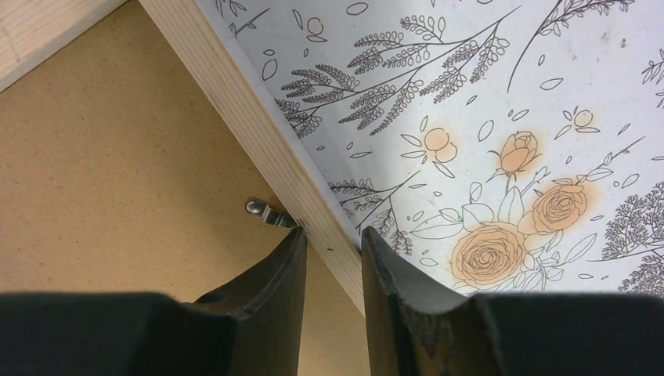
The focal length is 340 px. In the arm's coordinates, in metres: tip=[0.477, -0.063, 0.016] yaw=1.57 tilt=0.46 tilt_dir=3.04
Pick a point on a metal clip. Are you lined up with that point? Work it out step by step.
Metal clip: at (277, 218)
Spot straight below the gripper: (333, 233)
Gap right in the picture ≈ -0.025 m
Gap up in the picture ≈ 0.006 m
Picture right, in the arm's axes = (cos(yaw), sin(yaw)) = (cos(1.57), sin(1.57)) = (0.001, 1.000)
Picture up, in the arm's axes = (-sin(yaw), cos(yaw)) = (-1.000, 0.001)
Move = gap right × picture right + gap up × picture up = -0.025 × (0.001, 1.000) + 0.006 × (-1.000, 0.001) = (-0.006, -0.025) m
New position = tip + move = (0.477, -0.063) + (-0.006, -0.025) = (0.471, -0.088) m
Distance to move = √((-0.006)² + (-0.025)²) = 0.026 m
Lined up (within 0.02 m)? 0.026 ≥ 0.02, so no
